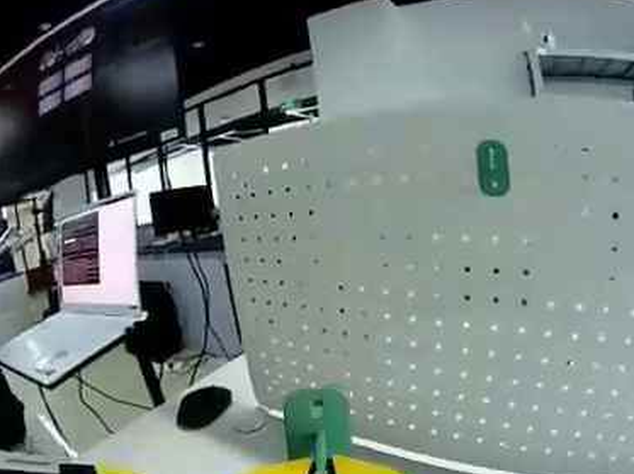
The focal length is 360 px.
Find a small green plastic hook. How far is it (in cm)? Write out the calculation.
Pixel: (317, 425)
Opposite edges: (286, 434), (351, 429)
Apparent size = √((351 - 286)² + (434 - 429)²) = 65 px
Physical size ≈ 2.4 cm
Depth = focal length · physical size / apparent size = 360 · 2.4 / 65 = 13.3 cm
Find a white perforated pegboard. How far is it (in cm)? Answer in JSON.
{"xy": [568, 299], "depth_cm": 23.9}
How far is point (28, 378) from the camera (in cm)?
44.1
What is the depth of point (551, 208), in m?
0.228
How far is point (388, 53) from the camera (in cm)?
233.1
